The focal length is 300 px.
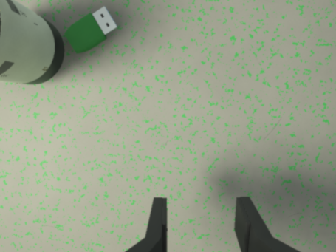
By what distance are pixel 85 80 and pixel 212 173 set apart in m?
0.098

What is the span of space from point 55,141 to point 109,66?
59 millimetres

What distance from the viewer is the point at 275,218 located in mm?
189

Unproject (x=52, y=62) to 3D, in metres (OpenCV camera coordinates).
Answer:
(-0.067, -0.036, 0.172)

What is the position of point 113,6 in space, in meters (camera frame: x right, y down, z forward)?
(-0.033, -0.072, 0.182)

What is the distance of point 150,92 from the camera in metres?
0.185

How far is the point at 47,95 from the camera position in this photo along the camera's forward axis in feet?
0.616

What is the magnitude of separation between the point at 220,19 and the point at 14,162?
0.157 m

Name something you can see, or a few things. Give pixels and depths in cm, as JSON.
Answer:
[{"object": "plug", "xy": [90, 30], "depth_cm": 17.5}]

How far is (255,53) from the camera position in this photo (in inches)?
7.14

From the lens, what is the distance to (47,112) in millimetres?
189

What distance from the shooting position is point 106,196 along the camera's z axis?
192 mm

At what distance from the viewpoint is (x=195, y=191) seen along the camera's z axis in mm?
190

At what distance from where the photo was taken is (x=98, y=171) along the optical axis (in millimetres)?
191
